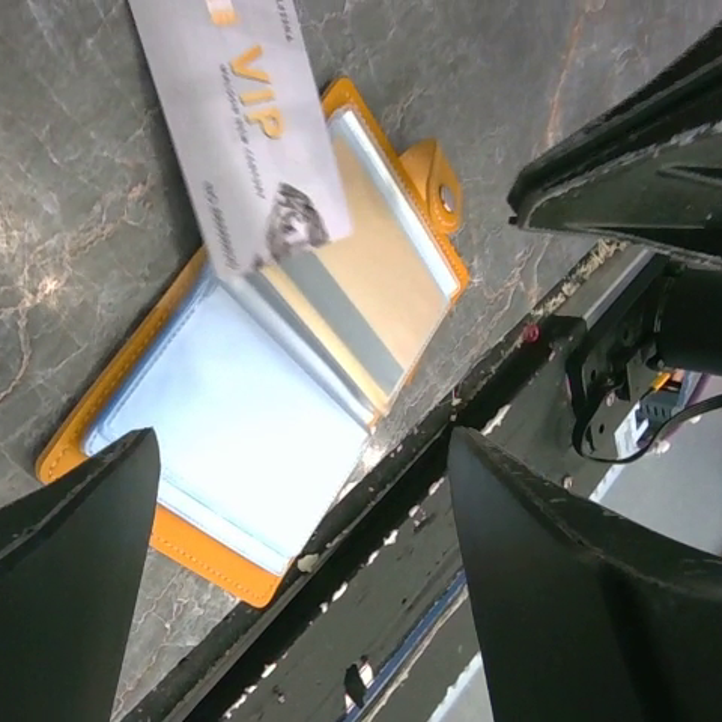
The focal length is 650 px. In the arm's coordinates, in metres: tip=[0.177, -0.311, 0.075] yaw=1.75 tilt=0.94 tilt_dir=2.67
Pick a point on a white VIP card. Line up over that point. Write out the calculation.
White VIP card: pixel (223, 45)
Spot straight below the gripper: (179, 398)
Error right in the image ≈ 0.018 m
Error up in the image ≈ 0.101 m
Image right, in the arm's axes = (cos(yaw), sin(yaw)) = (cos(1.75), sin(1.75)) = (-0.178, 0.984)
Image up, in the arm's axes = (-sin(yaw), cos(yaw)) = (-0.984, -0.178)
Move = error right · image right + error up · image up = 0.018 · (-0.178, 0.984) + 0.101 · (-0.984, -0.178) = (-0.103, 0.000) m
Goal = tip + move = (0.177, -0.311) + (-0.103, 0.000) = (0.074, -0.311) m
Distance to move = √((-0.103)² + 0.000²) = 0.103 m
Lined up before moving (within 0.02 m)? 0.103 ≥ 0.02, so no
